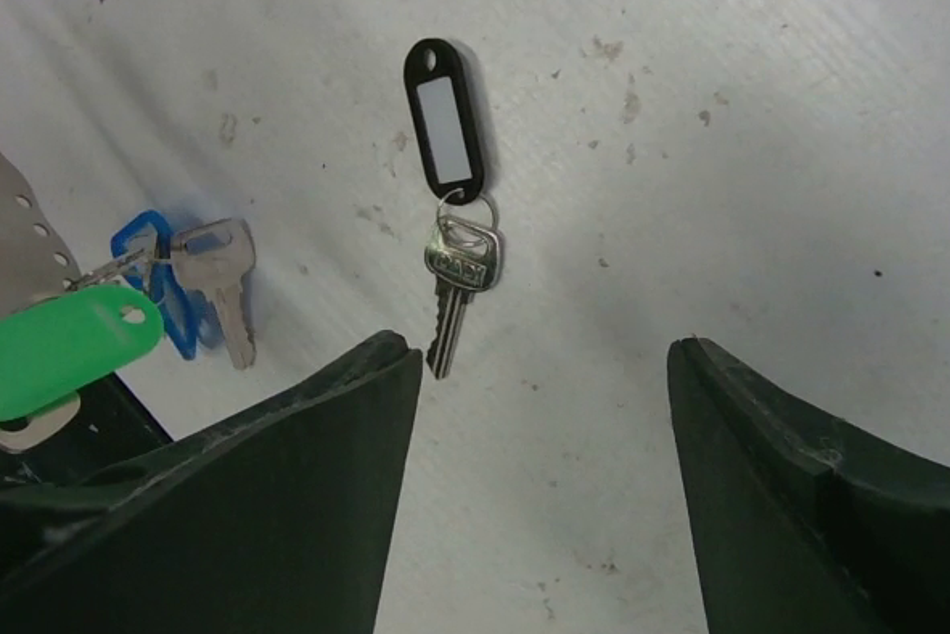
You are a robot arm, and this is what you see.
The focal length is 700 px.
If this photo were rotated a full 360 degrees, would the blue tag @ (145, 230) end up to the right or left of the black-tagged key @ (433, 68)?
=> left
With y pointing up, when moving the mouse from the green tag @ (55, 346) to the blue tag @ (145, 230), is the vertical offset positive or negative?
=> positive
Suppose someone pokes the blue tag @ (145, 230) so it slides right in the picture; does it go toward the centre or away from the centre of the frame?
=> toward the centre
Setting something down next to the green tag @ (55, 346) but not between the black-tagged key @ (433, 68) and the green tag @ (55, 346), which side of the green tag @ (55, 346) should it go, right or left?
=> left
To keep a napkin apart from the green tag @ (55, 346), which side of the photo, left or right, should it be placed on?
=> right
